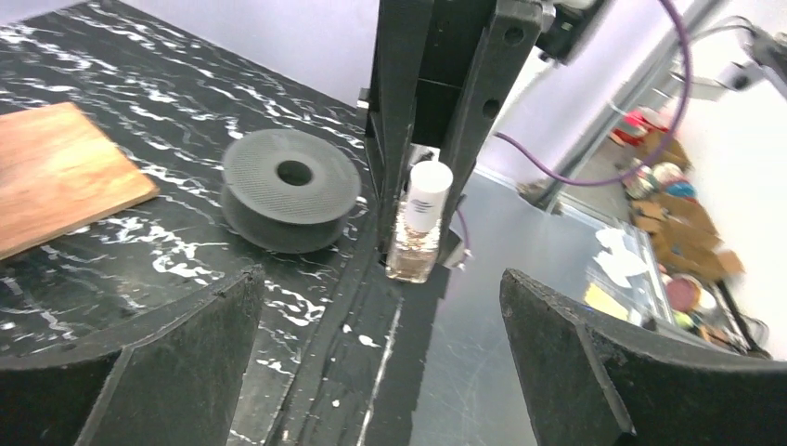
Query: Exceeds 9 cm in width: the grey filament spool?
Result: yes
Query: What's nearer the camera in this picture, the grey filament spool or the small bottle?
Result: the small bottle
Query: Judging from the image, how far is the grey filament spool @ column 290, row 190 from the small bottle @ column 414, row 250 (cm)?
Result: approx. 40.7 cm
